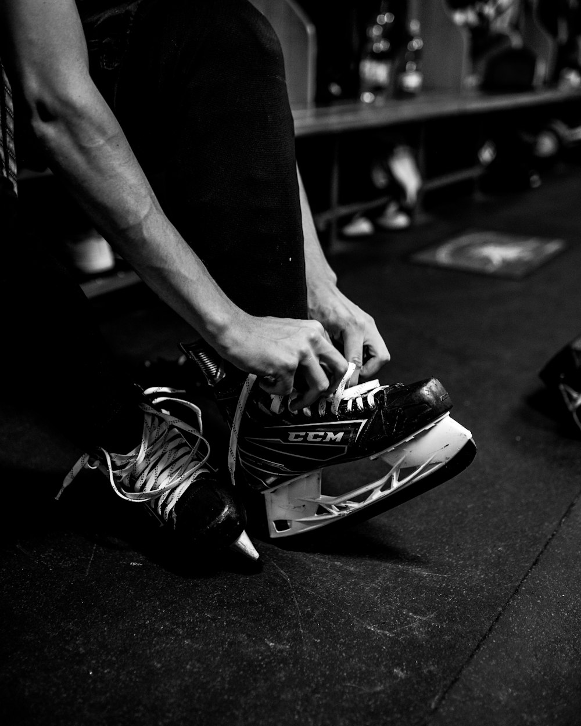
depth of the blurred bottle at (x=410, y=63) = 3.538 m
breadth of the blurred bottle at (x=410, y=63) = 0.076 m
width across the shoe on floor at (x=173, y=478) = 0.101 m
the blurred bottle at (x=410, y=63) estimated length = 0.267 m
the skate boot at (x=336, y=439) max extent = 0.277 m
camera-to-skate boot at (x=336, y=439) distance = 1.140 m
